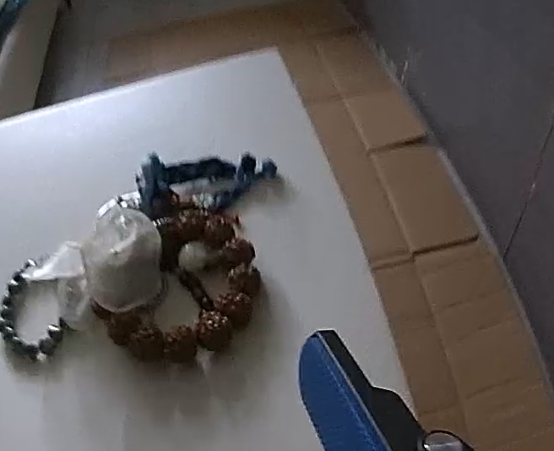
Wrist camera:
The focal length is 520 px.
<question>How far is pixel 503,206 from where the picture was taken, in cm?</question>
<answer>76.0 cm from the camera.</answer>
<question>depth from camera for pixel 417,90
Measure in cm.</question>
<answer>About 101.3 cm.</answer>
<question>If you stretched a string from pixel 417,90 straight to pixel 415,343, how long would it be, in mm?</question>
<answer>Best guess: 528 mm.</answer>
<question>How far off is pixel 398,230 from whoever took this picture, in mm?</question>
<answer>It's about 848 mm away.</answer>
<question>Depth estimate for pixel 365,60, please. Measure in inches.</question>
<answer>Approximately 46.0 in.</answer>
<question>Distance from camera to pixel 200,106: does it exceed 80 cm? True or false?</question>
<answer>False.</answer>
